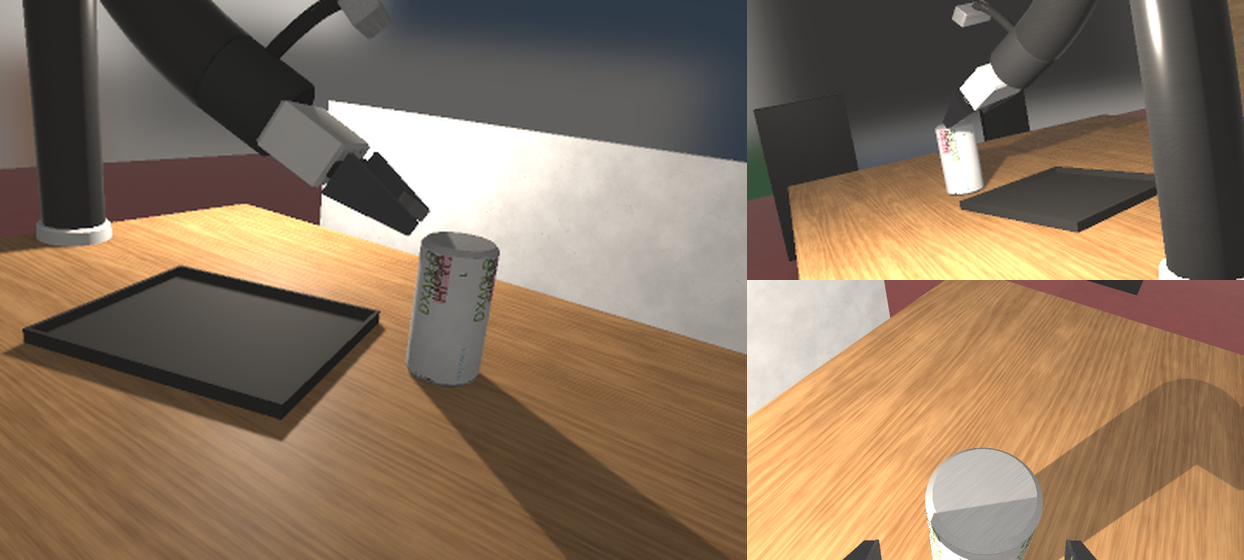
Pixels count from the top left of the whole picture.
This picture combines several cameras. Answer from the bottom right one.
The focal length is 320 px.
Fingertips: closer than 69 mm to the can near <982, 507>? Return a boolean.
true
